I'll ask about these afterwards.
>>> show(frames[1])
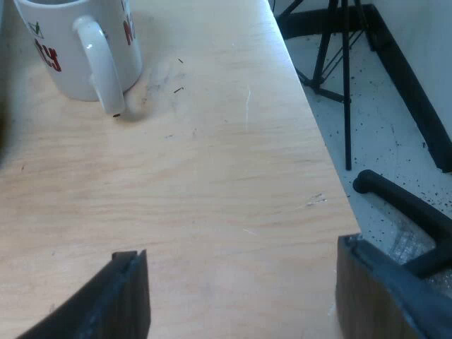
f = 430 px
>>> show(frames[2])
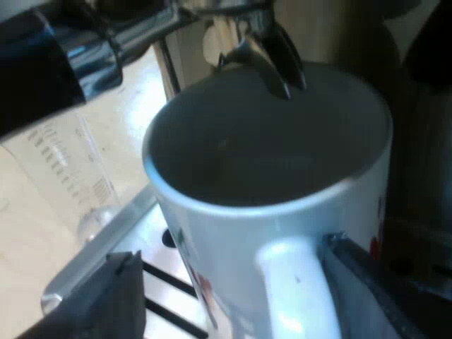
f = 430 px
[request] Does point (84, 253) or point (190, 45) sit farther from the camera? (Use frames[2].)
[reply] point (84, 253)
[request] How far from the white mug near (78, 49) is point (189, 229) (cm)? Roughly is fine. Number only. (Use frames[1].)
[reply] 16
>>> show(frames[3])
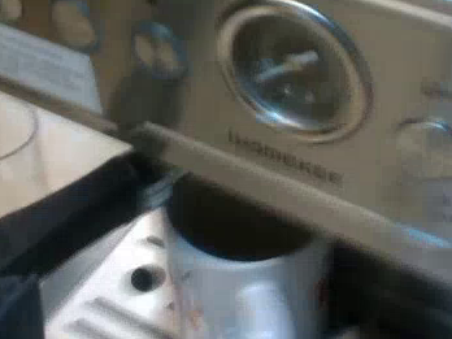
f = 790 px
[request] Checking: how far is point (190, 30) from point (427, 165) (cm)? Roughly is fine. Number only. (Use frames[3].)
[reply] 8
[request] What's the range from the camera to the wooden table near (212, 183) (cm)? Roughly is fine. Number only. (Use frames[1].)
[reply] 34
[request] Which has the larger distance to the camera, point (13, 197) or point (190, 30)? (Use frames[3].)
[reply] point (13, 197)
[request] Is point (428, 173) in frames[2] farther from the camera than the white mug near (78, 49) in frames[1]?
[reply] No
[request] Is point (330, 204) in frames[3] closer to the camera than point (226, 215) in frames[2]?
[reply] No
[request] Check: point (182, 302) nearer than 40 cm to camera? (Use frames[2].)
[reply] Yes
